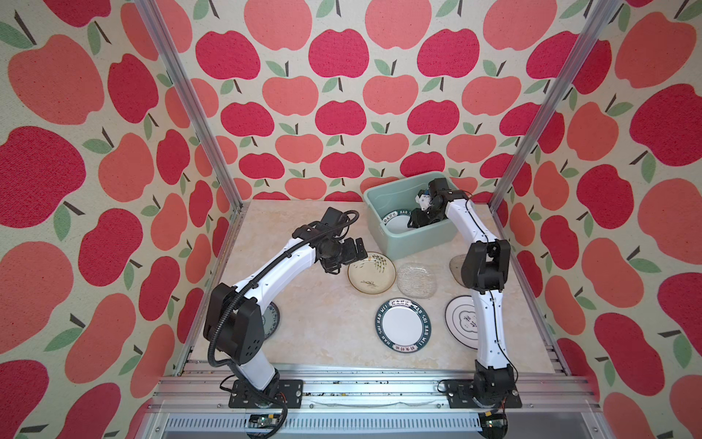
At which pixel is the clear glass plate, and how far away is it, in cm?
(417, 280), 98.8 cm
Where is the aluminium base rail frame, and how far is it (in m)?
(335, 407), 0.736 m
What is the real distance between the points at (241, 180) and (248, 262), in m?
0.375
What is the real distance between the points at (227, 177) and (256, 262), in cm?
38.6
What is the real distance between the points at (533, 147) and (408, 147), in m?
0.458
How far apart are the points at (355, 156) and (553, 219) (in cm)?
73.6
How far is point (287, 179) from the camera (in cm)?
117.8
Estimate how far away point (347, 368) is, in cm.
81.5
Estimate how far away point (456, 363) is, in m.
0.814
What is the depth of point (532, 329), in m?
0.885
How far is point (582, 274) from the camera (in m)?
0.786
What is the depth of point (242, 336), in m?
0.449
